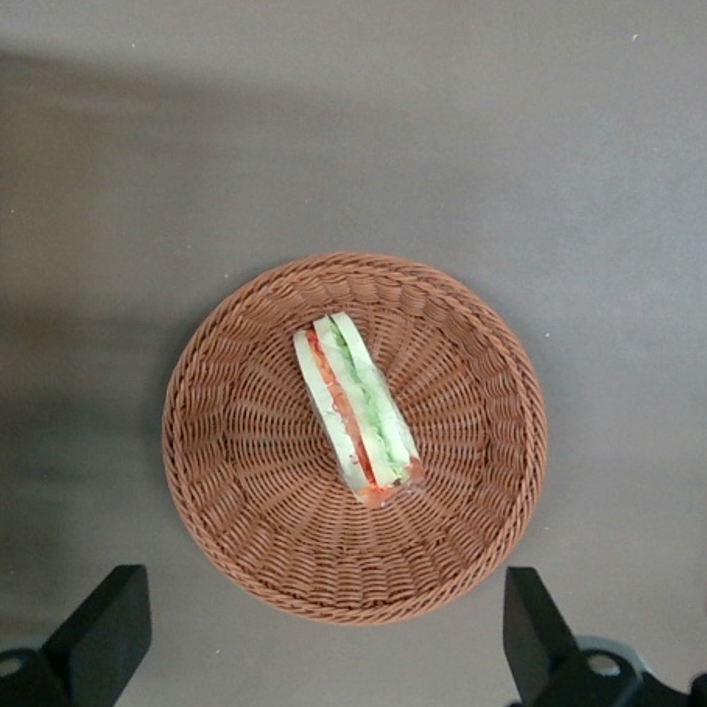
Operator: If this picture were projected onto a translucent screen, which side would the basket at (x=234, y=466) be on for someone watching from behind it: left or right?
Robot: right
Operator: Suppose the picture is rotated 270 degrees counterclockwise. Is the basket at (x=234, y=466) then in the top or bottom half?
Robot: top
